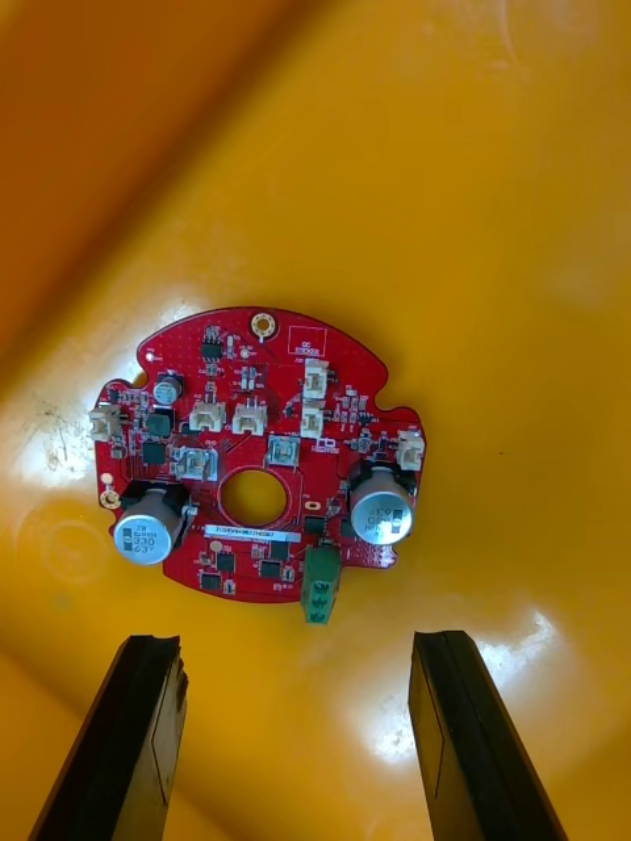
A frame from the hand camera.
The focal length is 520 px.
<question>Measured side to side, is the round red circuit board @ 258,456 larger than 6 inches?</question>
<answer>no</answer>
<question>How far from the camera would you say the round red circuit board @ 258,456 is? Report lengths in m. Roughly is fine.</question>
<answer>0.14</answer>
